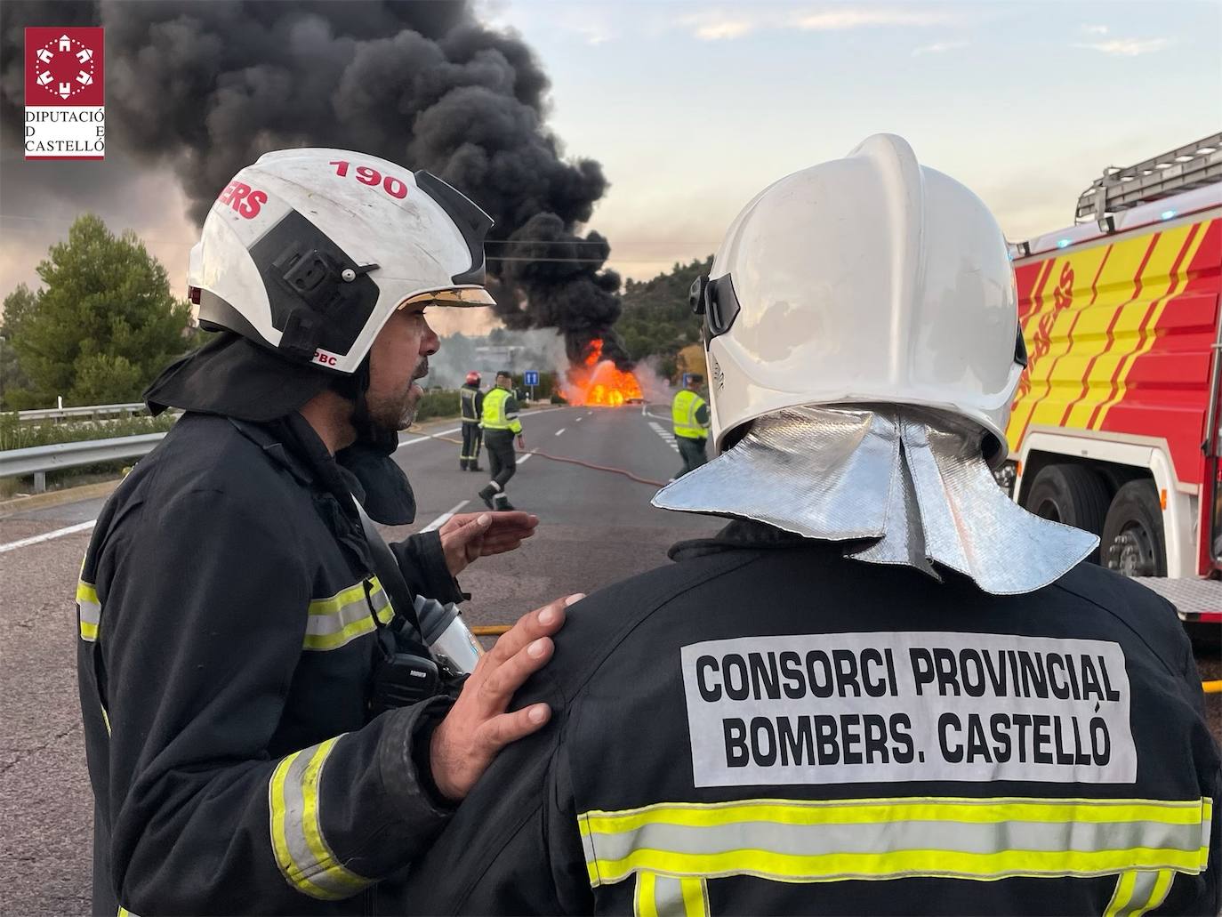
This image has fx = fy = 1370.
Measure the black helmet neck cover near (281, 395) to the silver reflective neck flap near (884, 493), straight line. Report lengths in inches. No need to be exact. Digits only. -> 23
In this picture, how far from the camera is the black helmet neck cover, in inches? No need to be exact. Digits only. -> 47
Estimate the white helmet of far firefighter near (863, 296)'s real width, not how big it looks in the image. Report lengths in inches. No need to be exact. Digits only. -> 9
Tell me the distance from the viewpoint to the white helmet of far firefighter near (863, 296). Report lengths in inches. No need to be exact. Digits only. -> 36
Distance of the silver reflective neck flap from the lens, in inches? No need to be exact. Digits only. -> 33
